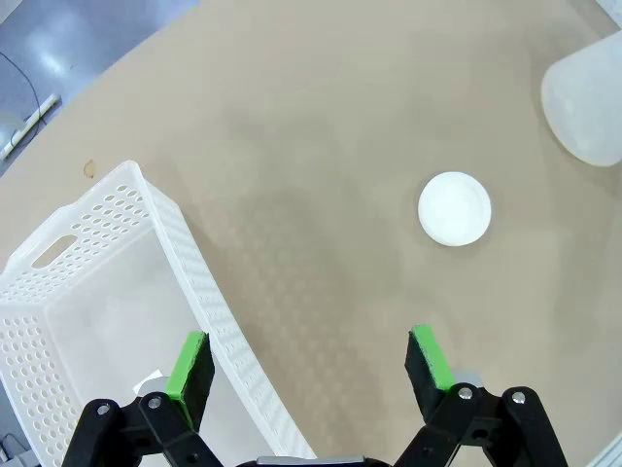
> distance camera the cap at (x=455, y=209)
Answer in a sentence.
That's 24.3 centimeters.
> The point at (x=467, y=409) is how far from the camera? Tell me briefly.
Maybe 8.4 centimeters.
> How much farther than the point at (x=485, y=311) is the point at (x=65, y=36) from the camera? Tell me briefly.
109.9 centimeters.
